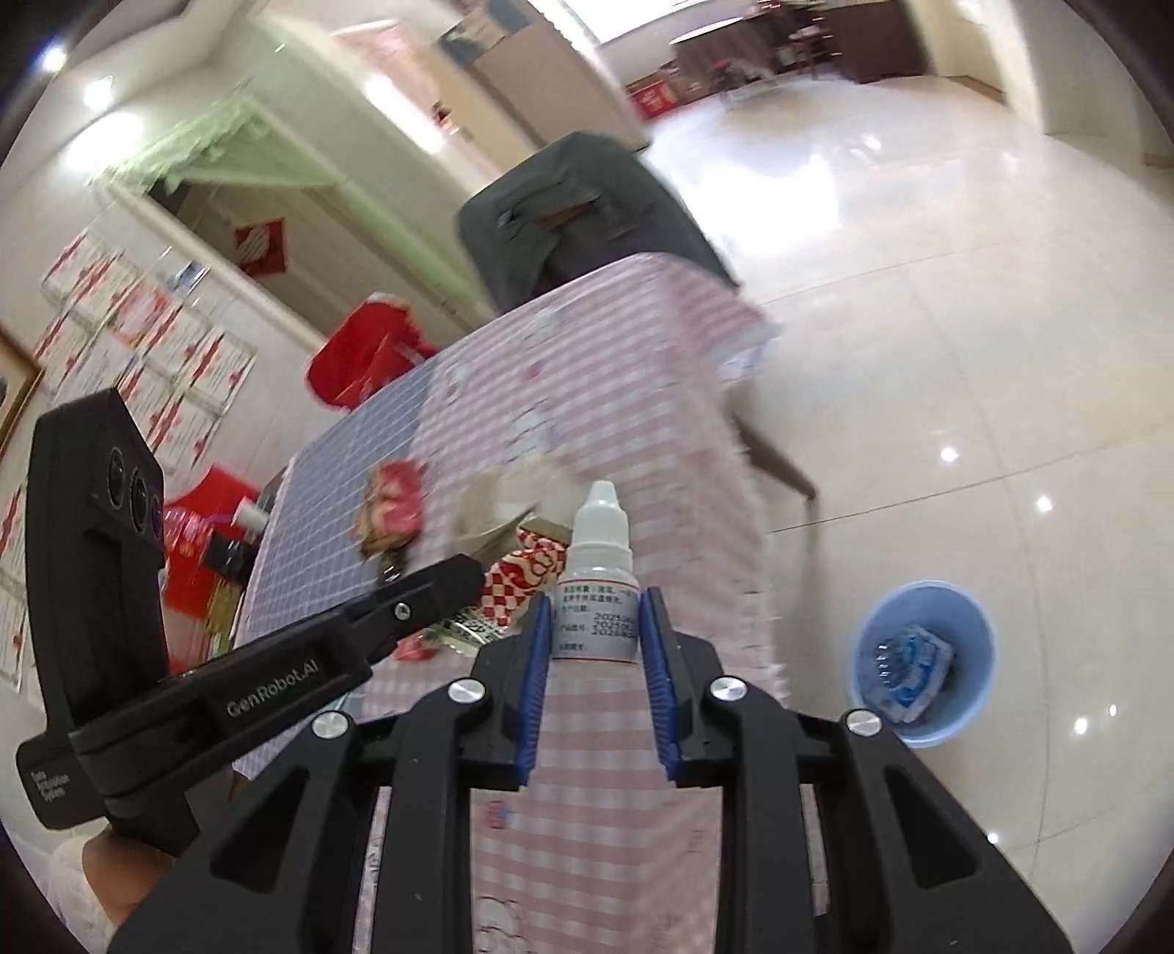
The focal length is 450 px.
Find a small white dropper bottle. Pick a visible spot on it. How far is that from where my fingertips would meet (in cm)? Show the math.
Where the fingertips would meet: pixel (595, 617), depth ≈ 12.9 cm
Small white dropper bottle: pixel (600, 579), depth ≈ 12.1 cm
Forward = object depth - fingertip depth = 12.1 - 12.9 = -0.8 cm
Right of the fingertips ≈ 0.1 cm
Down from the fingertips ≈ -1.3 cm
Distance = √(forward² + right² + down²) = √((-0.8)² + 0.1² + (-1.3)²) = 1.5 cm
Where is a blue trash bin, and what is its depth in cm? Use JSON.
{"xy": [924, 664], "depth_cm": 60.8}
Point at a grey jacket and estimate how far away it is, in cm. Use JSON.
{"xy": [579, 213], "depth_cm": 95.4}
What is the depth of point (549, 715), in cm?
26.7
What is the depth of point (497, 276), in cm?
107.5
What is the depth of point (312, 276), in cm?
196.2
